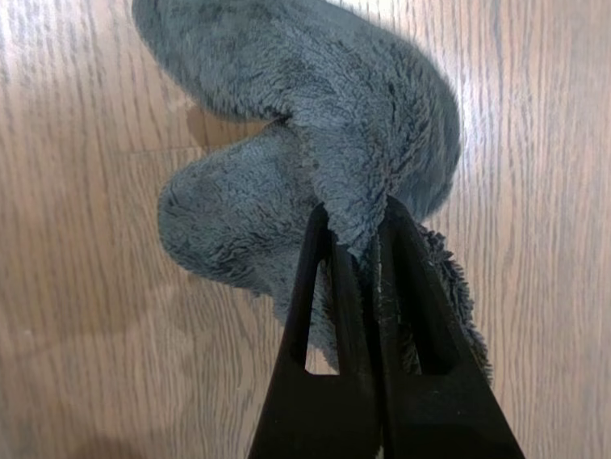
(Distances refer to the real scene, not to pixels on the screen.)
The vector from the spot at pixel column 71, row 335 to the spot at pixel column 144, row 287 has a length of 7.0 centimeters.
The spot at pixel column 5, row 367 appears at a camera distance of 40.4 centimeters.
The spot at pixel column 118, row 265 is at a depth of 39.4 centimeters.
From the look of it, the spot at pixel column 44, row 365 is 40.6 centimeters from the camera.
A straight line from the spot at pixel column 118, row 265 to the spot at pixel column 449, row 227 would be 25.9 centimeters long.
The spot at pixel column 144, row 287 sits 39.9 centimeters from the camera.
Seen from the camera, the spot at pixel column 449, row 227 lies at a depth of 41.2 centimeters.
